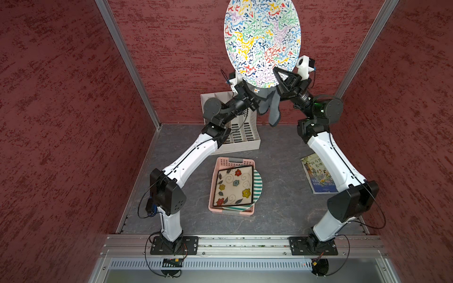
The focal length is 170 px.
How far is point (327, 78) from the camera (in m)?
0.99
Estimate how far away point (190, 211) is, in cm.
85.2
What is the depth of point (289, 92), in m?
0.50
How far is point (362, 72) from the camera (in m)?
0.89
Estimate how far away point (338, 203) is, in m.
0.48
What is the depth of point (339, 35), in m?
0.82
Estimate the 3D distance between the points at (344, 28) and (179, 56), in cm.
80.7
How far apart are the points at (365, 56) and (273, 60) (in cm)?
69.2
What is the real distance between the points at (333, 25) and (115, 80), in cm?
105.1
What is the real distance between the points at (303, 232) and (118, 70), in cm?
117.4
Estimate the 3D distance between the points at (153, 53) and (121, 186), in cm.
69.8
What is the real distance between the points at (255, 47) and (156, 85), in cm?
77.6
